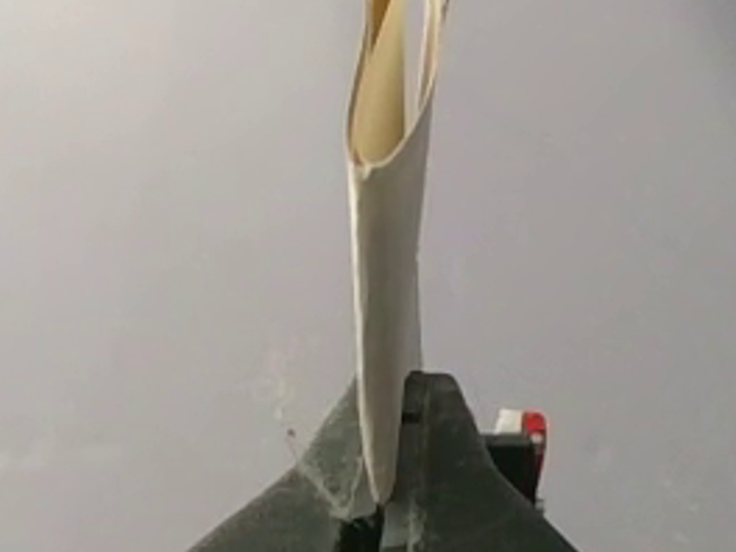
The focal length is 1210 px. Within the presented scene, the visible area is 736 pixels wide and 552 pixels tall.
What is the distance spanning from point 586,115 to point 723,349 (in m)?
0.167

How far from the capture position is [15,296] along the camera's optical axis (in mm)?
767

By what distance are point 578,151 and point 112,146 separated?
0.948 ft

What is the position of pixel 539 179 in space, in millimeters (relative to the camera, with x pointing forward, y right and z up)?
(744, 107, 60)

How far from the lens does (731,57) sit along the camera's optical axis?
2.397ft

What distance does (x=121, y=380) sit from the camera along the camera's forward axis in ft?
2.486

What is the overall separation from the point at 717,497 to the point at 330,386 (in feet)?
0.807

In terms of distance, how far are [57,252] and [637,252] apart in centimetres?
35.9

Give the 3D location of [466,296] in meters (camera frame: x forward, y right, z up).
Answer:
(0.747, 0.063, -0.013)

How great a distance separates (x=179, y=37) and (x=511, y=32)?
207mm

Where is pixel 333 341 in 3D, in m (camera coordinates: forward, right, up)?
(0.743, -0.020, -0.040)

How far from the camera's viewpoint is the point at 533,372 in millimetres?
741

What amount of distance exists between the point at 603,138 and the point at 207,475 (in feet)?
1.047

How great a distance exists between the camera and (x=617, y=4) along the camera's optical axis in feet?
2.426

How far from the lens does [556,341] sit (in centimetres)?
74.0

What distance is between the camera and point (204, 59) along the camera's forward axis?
30.01 inches

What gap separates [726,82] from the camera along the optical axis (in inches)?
28.78

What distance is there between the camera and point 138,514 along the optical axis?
0.754m
